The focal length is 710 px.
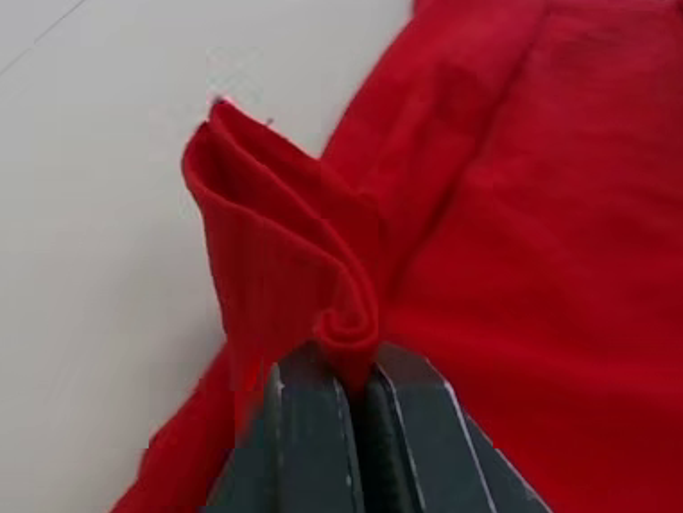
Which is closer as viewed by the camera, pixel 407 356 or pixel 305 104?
pixel 407 356

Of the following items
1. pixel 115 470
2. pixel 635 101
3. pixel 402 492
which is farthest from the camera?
pixel 635 101

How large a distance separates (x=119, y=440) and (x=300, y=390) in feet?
0.34

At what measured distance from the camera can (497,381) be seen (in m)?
0.18

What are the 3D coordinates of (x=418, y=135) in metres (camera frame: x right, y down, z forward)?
(0.026, -0.042, 0.255)

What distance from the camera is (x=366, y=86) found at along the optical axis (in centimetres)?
29.0

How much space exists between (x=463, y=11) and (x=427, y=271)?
0.19 m

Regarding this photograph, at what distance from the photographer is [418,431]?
0.07 metres

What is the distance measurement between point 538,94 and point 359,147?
0.298 ft

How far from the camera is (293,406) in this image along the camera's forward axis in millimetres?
70

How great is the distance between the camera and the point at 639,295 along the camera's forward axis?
0.21 meters

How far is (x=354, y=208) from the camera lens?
6.62 inches

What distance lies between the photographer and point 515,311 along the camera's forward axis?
197mm

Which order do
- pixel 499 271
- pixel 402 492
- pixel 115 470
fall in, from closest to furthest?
pixel 402 492 < pixel 115 470 < pixel 499 271

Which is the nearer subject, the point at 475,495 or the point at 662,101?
the point at 475,495

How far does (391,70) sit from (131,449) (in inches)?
7.81

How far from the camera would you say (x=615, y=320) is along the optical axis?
199 millimetres

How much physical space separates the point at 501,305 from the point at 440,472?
0.14 m

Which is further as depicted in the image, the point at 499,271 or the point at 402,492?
the point at 499,271

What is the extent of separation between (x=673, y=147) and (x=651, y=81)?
0.178ft

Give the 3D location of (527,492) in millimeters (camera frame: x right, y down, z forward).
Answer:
(17, 22, 66)

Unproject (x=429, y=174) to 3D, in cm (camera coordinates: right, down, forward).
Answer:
(2.9, -2.7, 24.3)

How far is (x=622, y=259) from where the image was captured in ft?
0.72
